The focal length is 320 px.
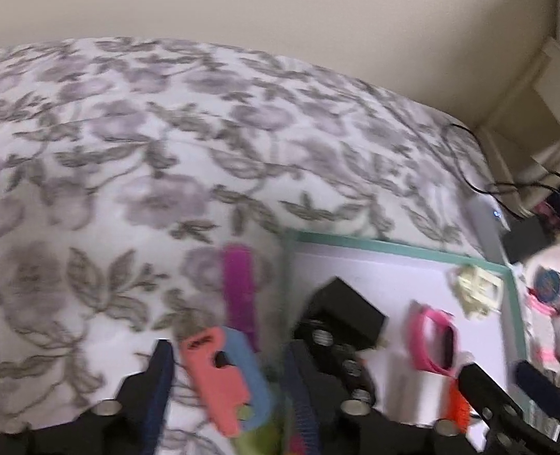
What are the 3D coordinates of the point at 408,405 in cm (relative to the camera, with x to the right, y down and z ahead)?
(10.5, 13.1, 20.4)

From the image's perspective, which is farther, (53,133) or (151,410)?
(53,133)

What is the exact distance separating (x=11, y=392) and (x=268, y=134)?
1.074 feet

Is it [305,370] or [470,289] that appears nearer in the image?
[305,370]

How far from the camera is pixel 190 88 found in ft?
1.092

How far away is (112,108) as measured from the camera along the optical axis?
288 millimetres

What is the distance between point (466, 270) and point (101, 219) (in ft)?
1.159

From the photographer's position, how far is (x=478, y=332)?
283 mm

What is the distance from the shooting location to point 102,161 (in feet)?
0.823

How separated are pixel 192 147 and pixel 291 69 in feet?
0.715

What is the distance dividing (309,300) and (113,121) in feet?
0.807

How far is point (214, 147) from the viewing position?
29.4cm

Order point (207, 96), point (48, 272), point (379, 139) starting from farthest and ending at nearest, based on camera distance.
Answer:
point (379, 139) > point (207, 96) > point (48, 272)

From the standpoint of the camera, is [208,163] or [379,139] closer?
[208,163]

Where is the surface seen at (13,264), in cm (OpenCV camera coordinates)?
(-20.6, 2.3, 18.3)

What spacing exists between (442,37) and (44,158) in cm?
58.7

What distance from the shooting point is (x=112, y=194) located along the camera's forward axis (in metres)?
0.239

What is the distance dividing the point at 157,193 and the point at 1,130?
21.5 cm

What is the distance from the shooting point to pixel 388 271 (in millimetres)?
279

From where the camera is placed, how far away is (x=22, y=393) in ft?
0.465

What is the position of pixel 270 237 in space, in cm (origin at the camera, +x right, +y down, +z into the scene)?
(-0.8, 0.9, 26.2)

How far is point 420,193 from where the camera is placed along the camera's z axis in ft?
1.163

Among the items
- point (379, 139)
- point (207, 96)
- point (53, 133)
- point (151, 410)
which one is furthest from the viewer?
point (379, 139)
